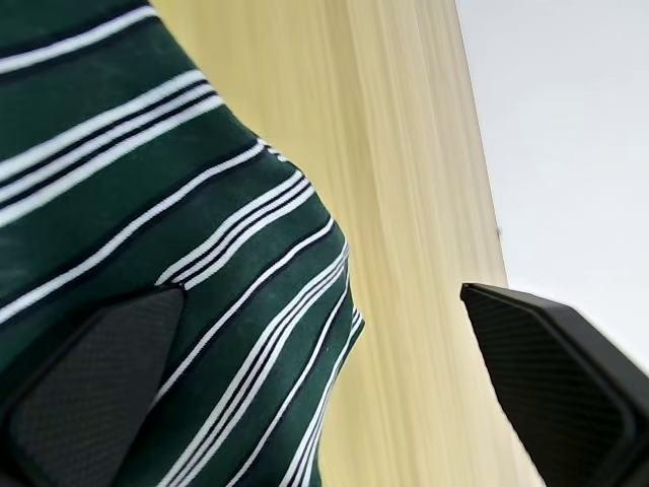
What's nearer the camera in this picture, the pale wooden tabletop located at x=407, y=152 or pixel x=40, y=84? Answer in JSON.
Answer: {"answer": "pixel x=40, y=84"}
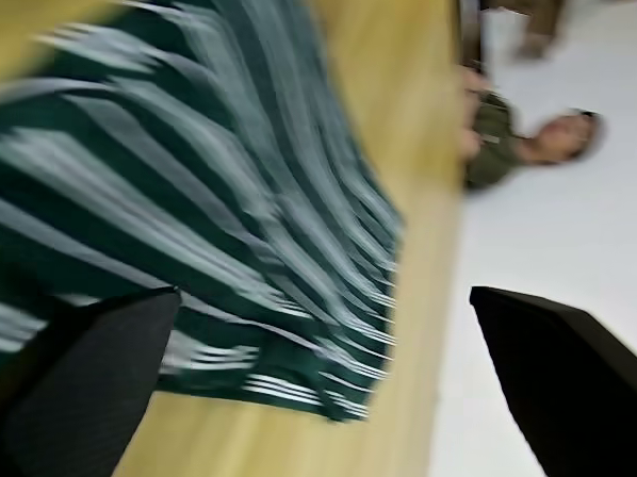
What's nearer the camera in this picture, the T-shirt located at x=178, y=235 or pixel x=111, y=250? Answer in JSON.
Answer: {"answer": "pixel x=111, y=250"}
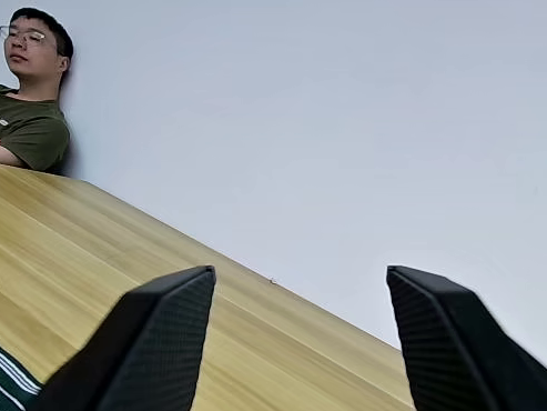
What's nearer the camera in this picture, pixel x=368, y=334 or pixel x=488, y=332? Answer in JSON.
Answer: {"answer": "pixel x=488, y=332"}
